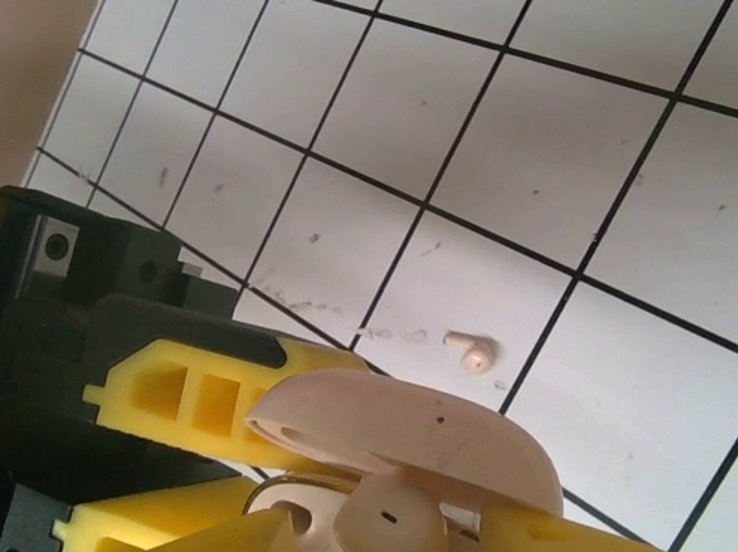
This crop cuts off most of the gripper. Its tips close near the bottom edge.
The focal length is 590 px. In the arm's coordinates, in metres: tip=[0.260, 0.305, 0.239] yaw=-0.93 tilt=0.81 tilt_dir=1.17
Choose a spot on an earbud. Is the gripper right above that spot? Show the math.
Earbud: pixel (390, 525)
Spot straight below the gripper: (384, 537)
Gap right in the picture ≈ 0.003 m
Gap up in the picture ≈ 0.003 m
Picture right, in the arm's axes = (cos(yaw), sin(yaw)) = (cos(-0.93), sin(-0.93)) = (0.598, -0.802)
Picture up, in the arm's axes = (-sin(yaw), cos(yaw)) = (0.802, 0.598)
Move = gap right * picture right + gap up * picture up = 0.003 * (0.598, -0.802) + 0.003 * (0.802, 0.598) = (0.004, -0.001) m
Target = tip + move = (0.260, 0.305) + (0.004, -0.001) = (0.264, 0.304) m
Length of the move = sqrt(0.004^2 + (-0.001)^2) = 0.004 m
Lined up (within 0.02 m)? 0.004 < 0.02, so yes
